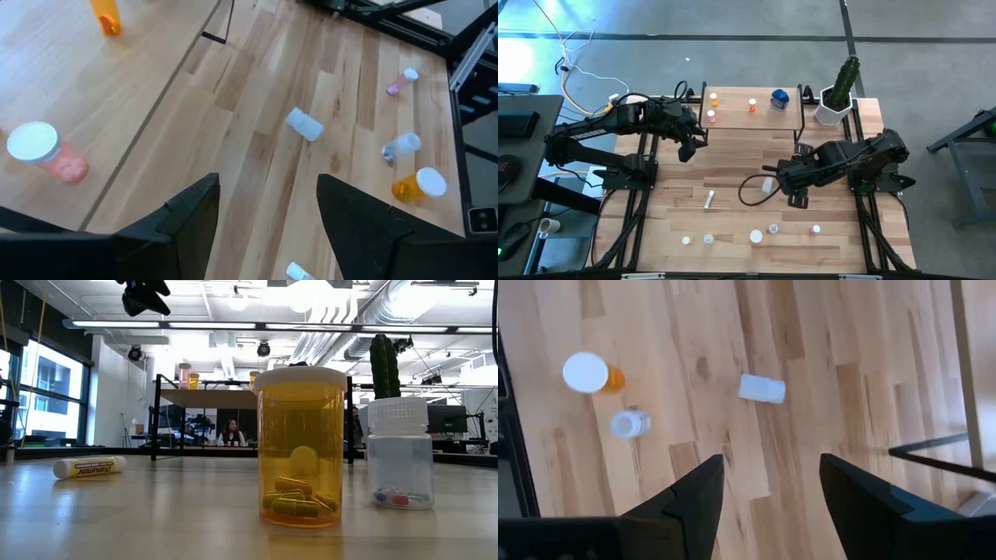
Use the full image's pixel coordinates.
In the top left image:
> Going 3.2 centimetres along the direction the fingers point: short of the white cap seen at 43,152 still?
Yes
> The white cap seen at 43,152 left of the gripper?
Yes
